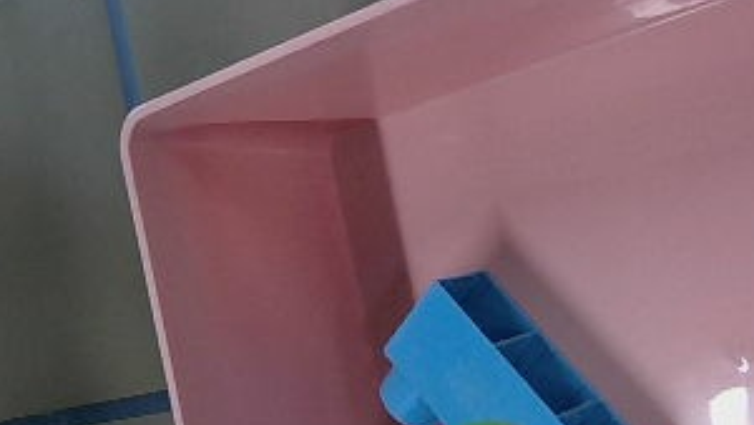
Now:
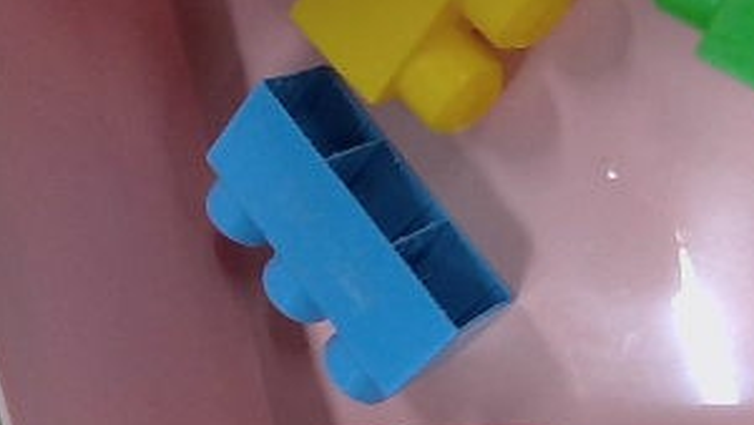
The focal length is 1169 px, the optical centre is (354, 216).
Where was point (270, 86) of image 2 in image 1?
[443, 286]
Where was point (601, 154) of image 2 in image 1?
[729, 347]
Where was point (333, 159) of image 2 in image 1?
[499, 346]
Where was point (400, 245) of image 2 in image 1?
[564, 418]
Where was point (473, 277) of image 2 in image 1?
out of view
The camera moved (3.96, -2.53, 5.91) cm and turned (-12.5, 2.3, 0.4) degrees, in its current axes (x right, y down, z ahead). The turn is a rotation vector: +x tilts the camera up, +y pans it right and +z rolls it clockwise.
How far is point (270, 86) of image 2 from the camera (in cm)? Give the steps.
Same point in image 1: (443, 286)
Lens distortion: small
Without the rotation = (443, 286) rotated by (12.5, -2.3, -0.4) degrees = (396, 29)
Disparity in x = 396 − 270 = 126 px
Pixels from centre = 396 − 354 = 42 px
Depth = (focal length × move right − pixels from centre × move ahead) / disparity = (1169 × 3.96 − 42 × 5.91) / 126 = (4629.24 − 248.22) / 126 = 4381.02 / 126 = 34.8 cm
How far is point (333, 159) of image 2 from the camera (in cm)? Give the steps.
Same point in image 1: (499, 346)
Lens distortion: small
Without the rotation = (499, 346) rotated by (12.5, -2.3, -0.4) degrees = (451, 89)
Disparity in x = 451 − 333 = 118 px
Pixels from centre = 451 − 354 = 97 px
Depth = (focal length × move right − pixels from centre × move ahead) / disparity = (1169 × 3.96 − 97 × 5.91) / 118 = (4629.24 − 573.27) / 118 = 4055.97 / 118 = 34.4 cm
